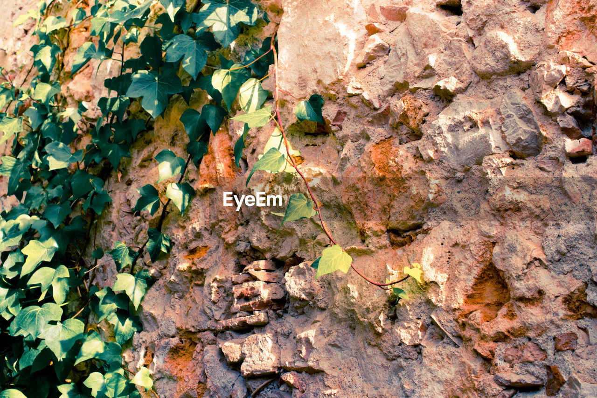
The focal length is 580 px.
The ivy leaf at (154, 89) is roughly 0.07 metres across.
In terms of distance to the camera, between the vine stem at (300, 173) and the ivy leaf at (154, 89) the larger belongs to the ivy leaf.
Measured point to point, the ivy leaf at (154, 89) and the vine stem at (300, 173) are 0.29 metres apart.
